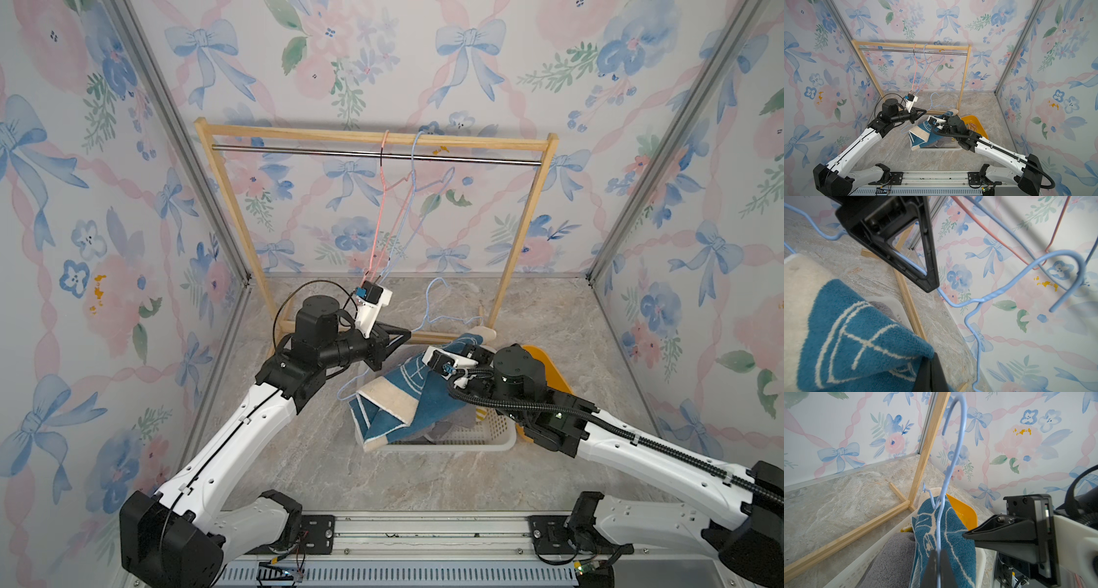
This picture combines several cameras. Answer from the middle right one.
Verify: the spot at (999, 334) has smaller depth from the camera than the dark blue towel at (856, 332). no
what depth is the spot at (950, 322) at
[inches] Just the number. 24.2
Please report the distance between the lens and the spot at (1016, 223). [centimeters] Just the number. 48.4
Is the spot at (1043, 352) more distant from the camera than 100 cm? no
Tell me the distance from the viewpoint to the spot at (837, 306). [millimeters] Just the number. 74
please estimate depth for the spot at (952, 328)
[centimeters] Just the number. 60.1
